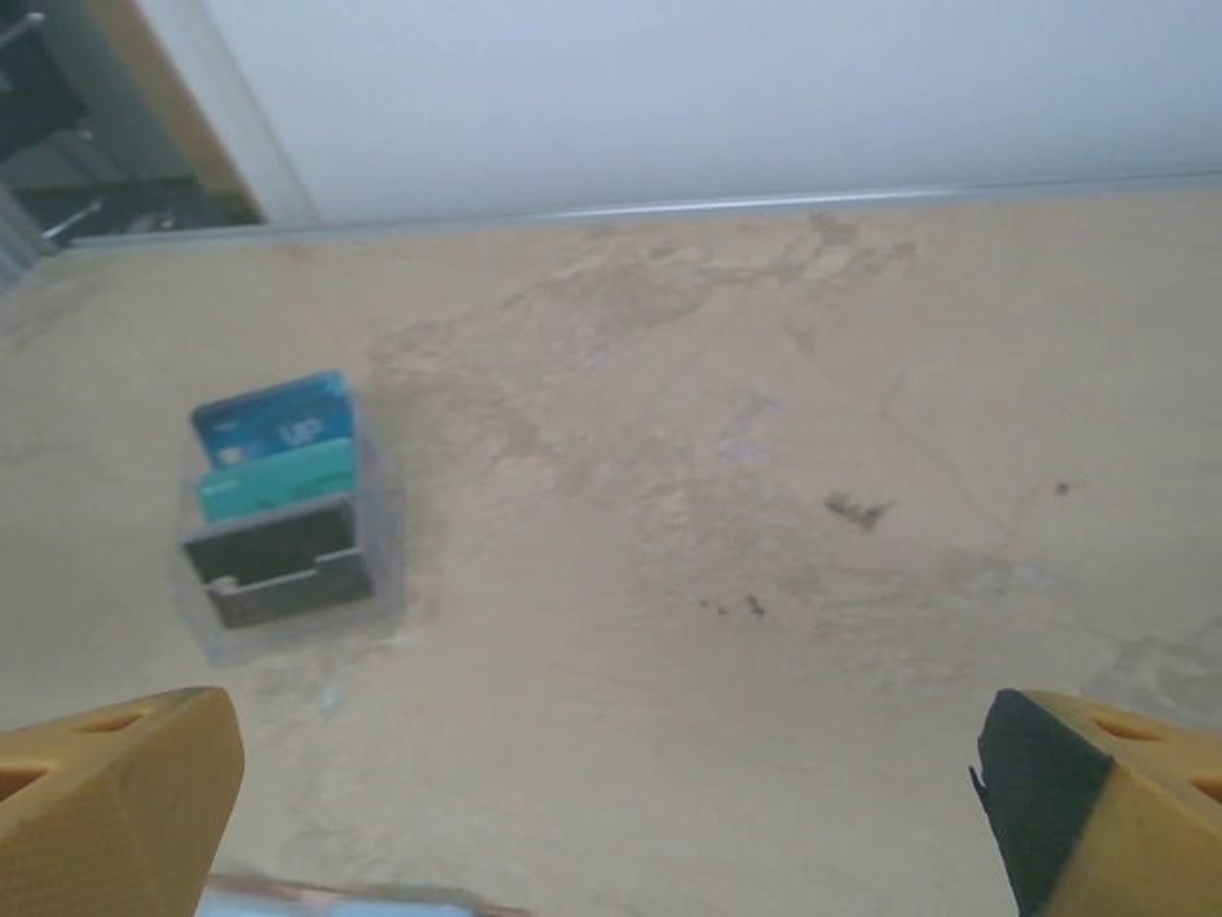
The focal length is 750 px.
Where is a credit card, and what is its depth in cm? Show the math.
Pixel: (302, 411)
Endpoints: (199, 438), (349, 401)
Size in the image = sqrt((349 - 199)**2 + (438 - 401)**2) = 154 px
Physical size ~ 8.9 cm
Distance = focal length * physical size / size in the image = 750 * 8.9 / 154 = 43.3 cm
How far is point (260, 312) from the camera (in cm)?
61.7
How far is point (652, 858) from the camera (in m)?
0.299
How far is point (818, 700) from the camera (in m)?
0.327
